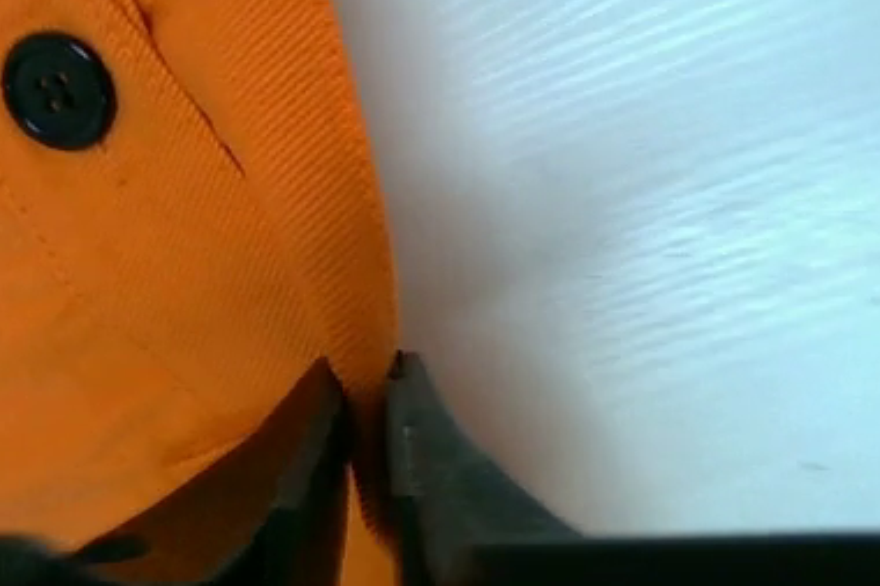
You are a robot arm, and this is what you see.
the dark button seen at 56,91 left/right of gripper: left
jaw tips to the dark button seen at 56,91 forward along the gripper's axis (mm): 45
